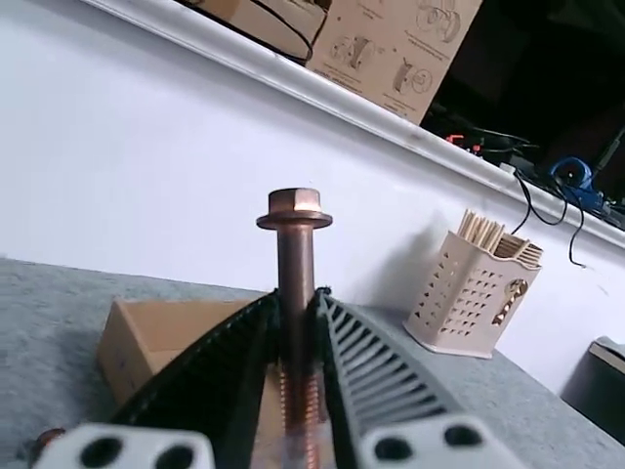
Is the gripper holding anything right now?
Yes, it is holding a copper-coloured flanged hex bolt upright between its fingers, with the head at the top.
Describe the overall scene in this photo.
A gripper with dark ribbed fingers is in the foreground, above a grey surface with an open cardboard box on it. Behind it is a white wall or panel, with a perforated holder full of thin wooden sticks standing to the right. Along a ledge at the top there are printed cardboard, cables and some other small items.
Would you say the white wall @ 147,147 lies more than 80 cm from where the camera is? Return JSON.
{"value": false}
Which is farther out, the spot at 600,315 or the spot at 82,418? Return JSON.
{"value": "spot at 600,315"}
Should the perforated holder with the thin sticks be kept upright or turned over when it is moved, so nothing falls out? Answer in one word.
Upright
